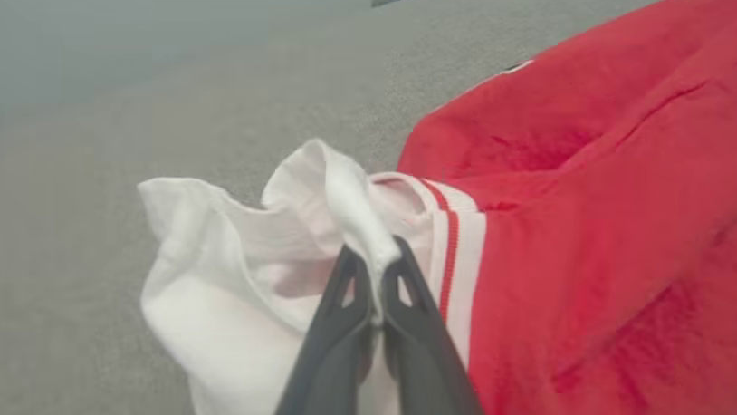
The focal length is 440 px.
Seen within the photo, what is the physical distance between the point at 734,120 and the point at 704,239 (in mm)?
45

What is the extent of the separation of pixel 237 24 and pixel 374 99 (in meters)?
0.405

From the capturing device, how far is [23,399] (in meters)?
0.169

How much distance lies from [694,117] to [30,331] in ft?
0.888

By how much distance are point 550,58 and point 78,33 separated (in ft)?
1.790

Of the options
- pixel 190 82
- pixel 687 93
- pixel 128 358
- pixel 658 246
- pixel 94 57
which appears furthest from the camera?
pixel 94 57

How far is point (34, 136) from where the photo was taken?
29.4 cm

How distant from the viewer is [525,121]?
172mm

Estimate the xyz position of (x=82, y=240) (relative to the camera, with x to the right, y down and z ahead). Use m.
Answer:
(-0.140, 0.016, 0.220)

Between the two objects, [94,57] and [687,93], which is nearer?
[687,93]

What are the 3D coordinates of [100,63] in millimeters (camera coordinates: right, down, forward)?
(-324, -174, 546)

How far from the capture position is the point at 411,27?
32.3 cm

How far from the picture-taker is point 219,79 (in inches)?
12.19

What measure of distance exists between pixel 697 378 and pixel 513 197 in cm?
8.0

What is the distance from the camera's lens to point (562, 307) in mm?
127

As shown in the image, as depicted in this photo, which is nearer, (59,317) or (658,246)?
(658,246)

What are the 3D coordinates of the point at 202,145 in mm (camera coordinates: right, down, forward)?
(-94, -35, 257)

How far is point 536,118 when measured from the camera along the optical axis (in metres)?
0.171

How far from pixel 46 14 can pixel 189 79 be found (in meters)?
0.310

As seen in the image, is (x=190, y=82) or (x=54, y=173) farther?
(x=190, y=82)

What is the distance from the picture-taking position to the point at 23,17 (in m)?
0.481

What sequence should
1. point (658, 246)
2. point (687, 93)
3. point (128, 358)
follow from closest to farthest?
point (658, 246)
point (687, 93)
point (128, 358)

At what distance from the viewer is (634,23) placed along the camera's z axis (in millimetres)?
175
